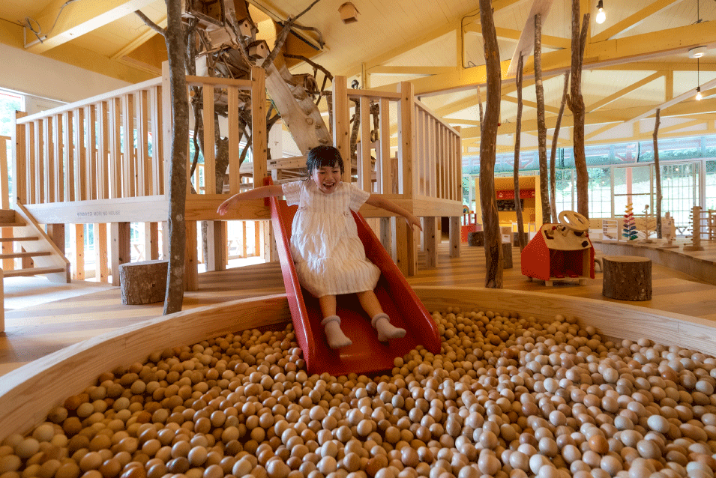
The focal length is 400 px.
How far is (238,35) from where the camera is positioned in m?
3.28

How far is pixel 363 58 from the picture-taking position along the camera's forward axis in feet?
20.8

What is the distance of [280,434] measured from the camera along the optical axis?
1.04m

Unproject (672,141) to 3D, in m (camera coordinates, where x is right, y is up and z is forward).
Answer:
(9.08, 2.84, 11.49)

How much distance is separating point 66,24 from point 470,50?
5.97m

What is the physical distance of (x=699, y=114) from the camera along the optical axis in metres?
9.14

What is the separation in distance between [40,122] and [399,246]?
3322mm

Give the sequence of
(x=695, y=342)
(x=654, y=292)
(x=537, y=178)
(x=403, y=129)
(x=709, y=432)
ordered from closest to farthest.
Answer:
(x=709, y=432) < (x=695, y=342) < (x=654, y=292) < (x=403, y=129) < (x=537, y=178)

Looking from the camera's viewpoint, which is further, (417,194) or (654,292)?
(417,194)

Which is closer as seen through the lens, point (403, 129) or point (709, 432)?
point (709, 432)

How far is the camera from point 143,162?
2.48 metres

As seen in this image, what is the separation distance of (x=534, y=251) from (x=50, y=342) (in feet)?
7.15

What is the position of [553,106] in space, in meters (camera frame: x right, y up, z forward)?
(5.02, 3.43, 10.16)

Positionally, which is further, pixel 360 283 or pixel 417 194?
pixel 417 194

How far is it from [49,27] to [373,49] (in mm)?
4151

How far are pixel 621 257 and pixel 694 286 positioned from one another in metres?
0.46

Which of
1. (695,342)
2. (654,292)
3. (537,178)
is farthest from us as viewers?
(537,178)

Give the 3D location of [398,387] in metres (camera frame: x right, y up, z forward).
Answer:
(0.13, -0.46, 1.26)

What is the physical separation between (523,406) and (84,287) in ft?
9.92

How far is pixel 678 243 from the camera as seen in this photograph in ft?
17.3

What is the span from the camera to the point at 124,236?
2783 millimetres

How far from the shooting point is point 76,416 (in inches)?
41.1

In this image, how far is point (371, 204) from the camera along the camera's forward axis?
7.41ft
